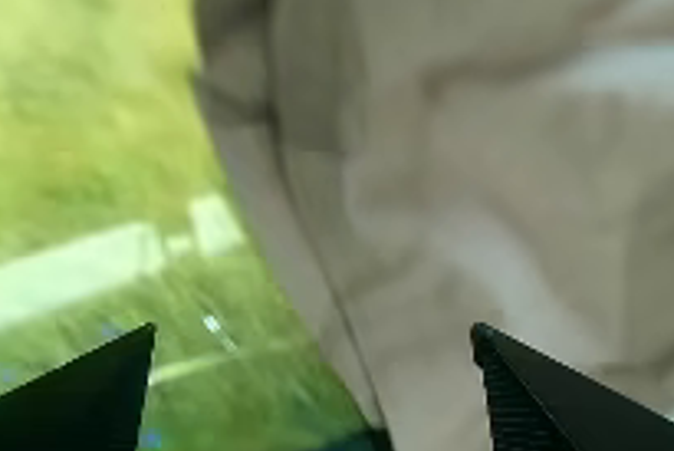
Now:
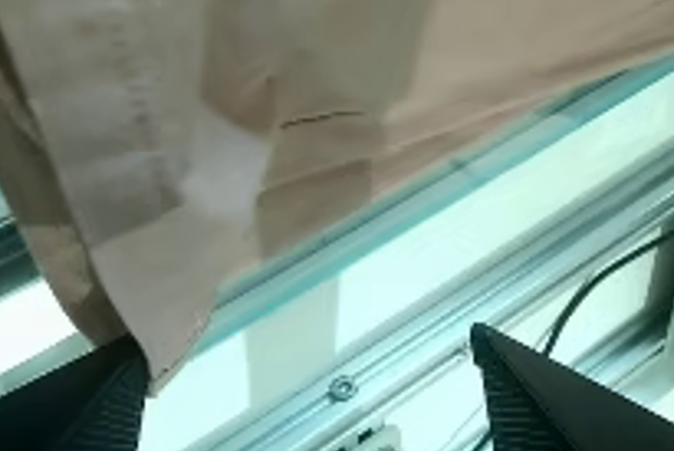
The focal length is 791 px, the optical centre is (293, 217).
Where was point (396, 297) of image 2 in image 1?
out of view
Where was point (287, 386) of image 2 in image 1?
out of view
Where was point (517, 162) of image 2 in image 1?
out of view
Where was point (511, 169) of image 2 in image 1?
out of view
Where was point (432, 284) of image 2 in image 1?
out of view
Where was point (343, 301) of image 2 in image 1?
out of view
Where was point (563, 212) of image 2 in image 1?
out of view
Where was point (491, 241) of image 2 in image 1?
out of view
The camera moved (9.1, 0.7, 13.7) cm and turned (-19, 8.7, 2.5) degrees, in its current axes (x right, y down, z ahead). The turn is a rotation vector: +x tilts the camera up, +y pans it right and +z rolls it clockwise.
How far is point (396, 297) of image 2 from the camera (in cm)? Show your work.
In image 1: out of view, so can't triangulate
Estimated depth: about 30.0 cm
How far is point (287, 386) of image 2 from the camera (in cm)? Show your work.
In image 1: out of view, so can't triangulate
Estimated depth: about 29.4 cm
